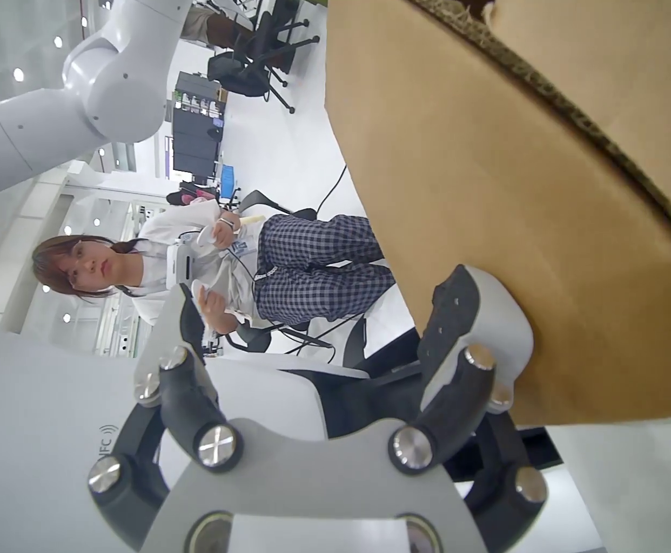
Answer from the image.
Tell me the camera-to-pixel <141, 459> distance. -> roughly 6.4 centimeters
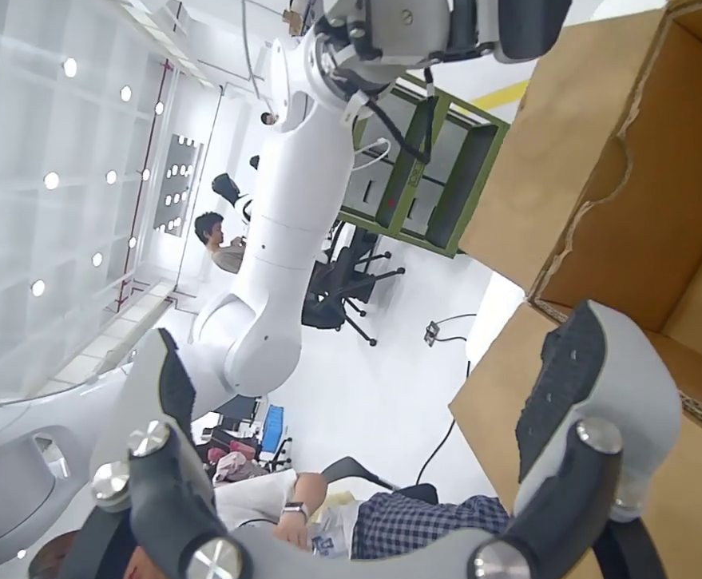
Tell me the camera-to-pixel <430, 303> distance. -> roughly 210.6 centimeters
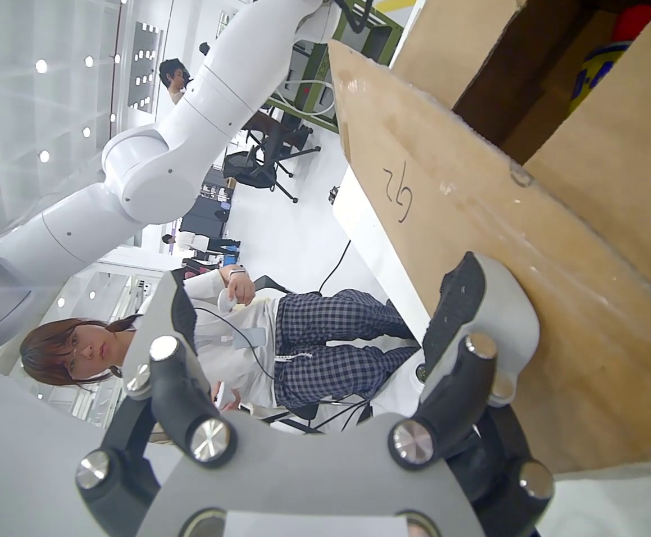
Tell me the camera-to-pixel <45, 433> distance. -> roughly 25.3 centimeters
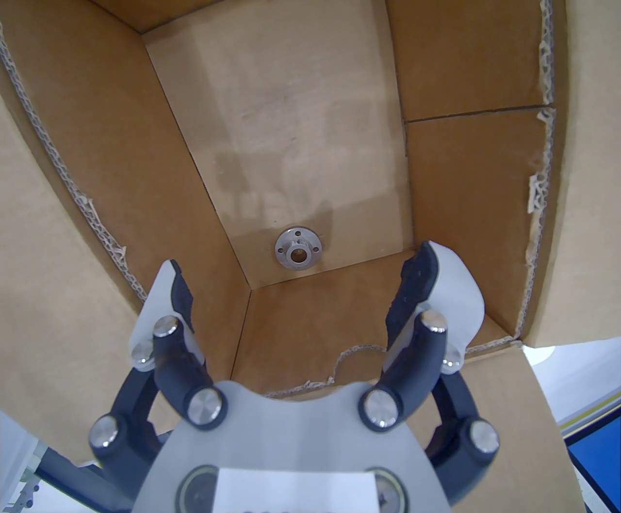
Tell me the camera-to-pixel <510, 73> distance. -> roughly 10.5 centimeters
